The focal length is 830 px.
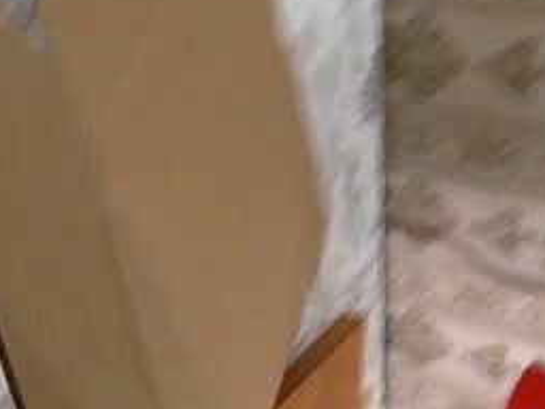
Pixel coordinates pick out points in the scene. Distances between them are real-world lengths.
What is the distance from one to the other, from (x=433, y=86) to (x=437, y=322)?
23.2cm

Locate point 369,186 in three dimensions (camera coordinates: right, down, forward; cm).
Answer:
(7.4, -1.4, 68.1)

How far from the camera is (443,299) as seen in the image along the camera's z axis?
2.476ft

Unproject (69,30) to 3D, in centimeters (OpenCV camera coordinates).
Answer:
(-8.6, -7.4, 34.4)

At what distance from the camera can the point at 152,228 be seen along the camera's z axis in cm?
42.0

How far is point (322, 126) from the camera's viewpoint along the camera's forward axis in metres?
0.58

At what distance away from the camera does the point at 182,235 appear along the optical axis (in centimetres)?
44.5

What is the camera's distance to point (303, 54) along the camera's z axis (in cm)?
53.2

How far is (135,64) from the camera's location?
387 mm

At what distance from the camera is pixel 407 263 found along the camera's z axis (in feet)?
2.47

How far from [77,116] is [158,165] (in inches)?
2.63

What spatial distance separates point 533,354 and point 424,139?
21.2 cm

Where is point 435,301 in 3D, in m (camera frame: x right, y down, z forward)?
(0.140, 0.085, 0.760)

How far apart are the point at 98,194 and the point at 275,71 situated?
168mm

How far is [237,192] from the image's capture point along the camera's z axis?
492mm

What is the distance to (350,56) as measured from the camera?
1.942 feet

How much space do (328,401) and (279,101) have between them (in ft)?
0.87
